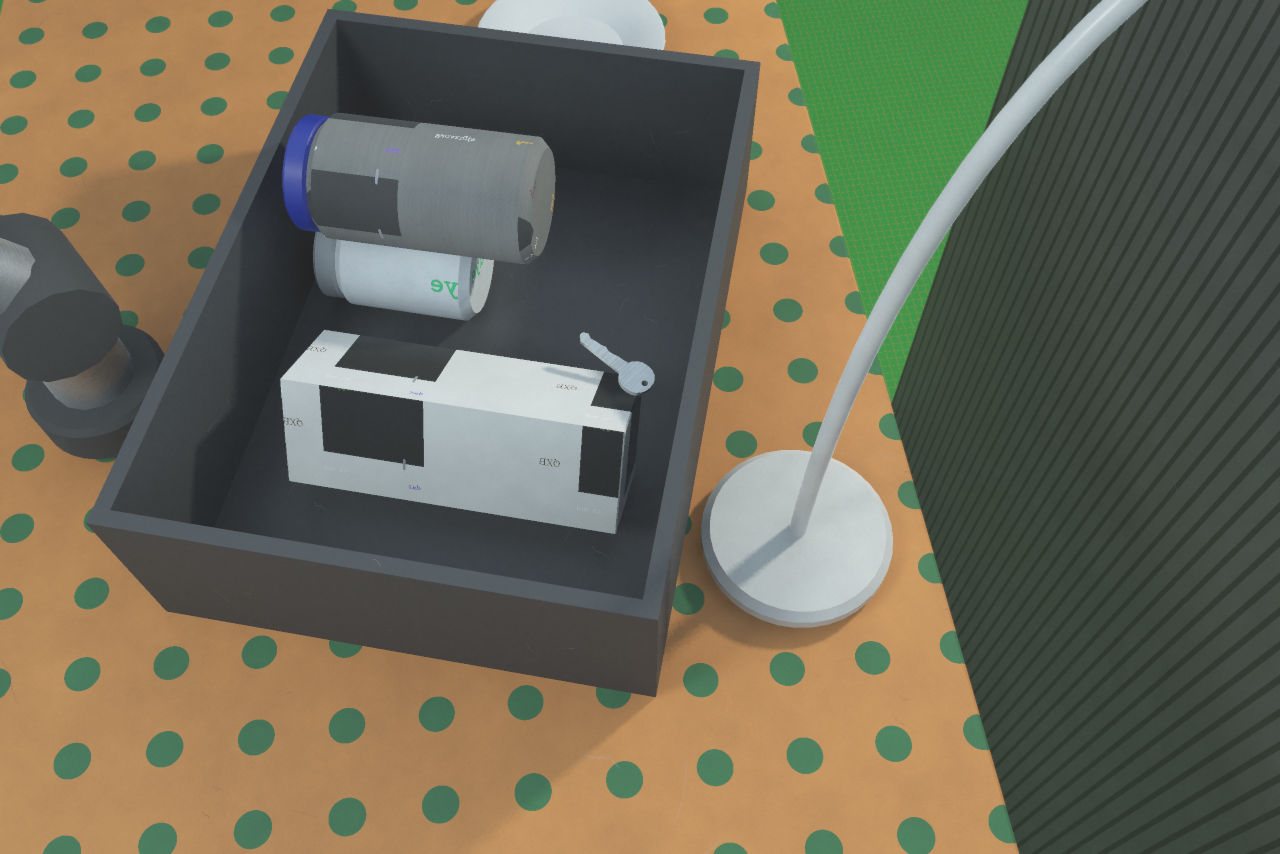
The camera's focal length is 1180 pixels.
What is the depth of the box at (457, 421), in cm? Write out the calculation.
Actual size ≈ 9.4 cm
Edges: (444, 505), (469, 352)
Size in pixels = sqrt((469 - 444)^2 + (505 - 352)^2) = 155 px
Depth = focal length * actual size / size in pixels = 1180 * 9.4 / 155 = 71.6 cm
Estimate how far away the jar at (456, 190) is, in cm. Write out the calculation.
Actual size ≈ 16.2 cm
Edges: (283, 169), (553, 203)
Size in pixels = sqrt((553 - 283)^2 + (203 - 169)^2) = 272 px
Depth = focal length * actual size / size in pixels = 1180 * 16.2 / 272 = 70.3 cm
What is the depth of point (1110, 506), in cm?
114.8
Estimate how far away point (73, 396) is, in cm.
72.9
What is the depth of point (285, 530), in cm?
73.4
